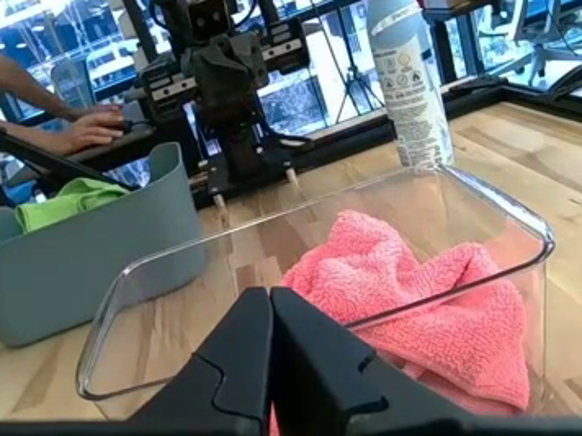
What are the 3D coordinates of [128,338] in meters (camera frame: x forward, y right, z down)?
(0.333, -0.106, 0.079)

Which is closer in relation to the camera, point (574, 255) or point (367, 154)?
point (574, 255)

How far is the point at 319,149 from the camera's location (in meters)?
0.795

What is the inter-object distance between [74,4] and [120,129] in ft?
9.172

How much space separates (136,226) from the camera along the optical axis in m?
0.485

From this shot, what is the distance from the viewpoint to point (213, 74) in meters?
0.540

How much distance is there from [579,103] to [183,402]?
690mm

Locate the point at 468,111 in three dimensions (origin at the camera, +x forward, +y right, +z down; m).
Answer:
(0.779, 0.245, -0.149)

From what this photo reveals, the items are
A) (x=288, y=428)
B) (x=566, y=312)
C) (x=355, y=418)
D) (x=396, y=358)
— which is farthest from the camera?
(x=566, y=312)

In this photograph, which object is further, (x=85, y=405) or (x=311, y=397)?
(x=85, y=405)

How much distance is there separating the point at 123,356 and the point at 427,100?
424 millimetres

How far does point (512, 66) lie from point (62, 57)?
9.823ft

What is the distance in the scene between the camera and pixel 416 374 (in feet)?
0.907

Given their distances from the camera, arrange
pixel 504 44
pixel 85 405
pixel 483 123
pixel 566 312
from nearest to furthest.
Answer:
pixel 566 312, pixel 85 405, pixel 483 123, pixel 504 44

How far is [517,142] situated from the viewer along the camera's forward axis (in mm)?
631

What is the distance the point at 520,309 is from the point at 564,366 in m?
0.067

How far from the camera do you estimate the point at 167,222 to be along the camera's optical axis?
19.57 inches

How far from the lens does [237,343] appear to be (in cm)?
7.8

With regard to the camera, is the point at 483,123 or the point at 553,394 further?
the point at 483,123

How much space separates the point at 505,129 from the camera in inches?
26.68

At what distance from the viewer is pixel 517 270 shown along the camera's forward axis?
0.826 feet

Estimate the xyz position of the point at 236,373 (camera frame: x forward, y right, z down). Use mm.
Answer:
(69, -7, 20)
